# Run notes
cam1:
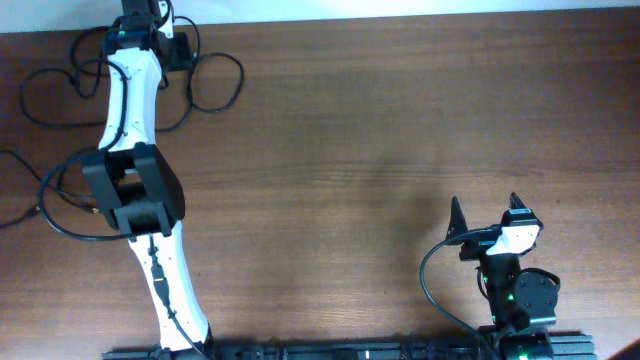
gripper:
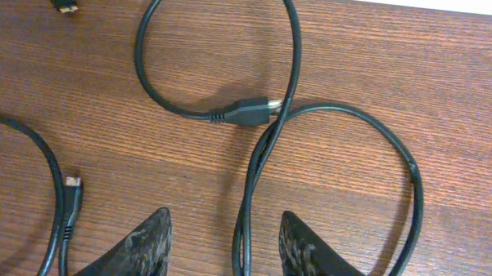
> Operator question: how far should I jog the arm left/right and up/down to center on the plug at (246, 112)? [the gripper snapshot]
right: 0.012 m; up: 0.000 m
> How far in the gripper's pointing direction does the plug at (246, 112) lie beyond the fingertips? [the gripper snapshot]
0.104 m
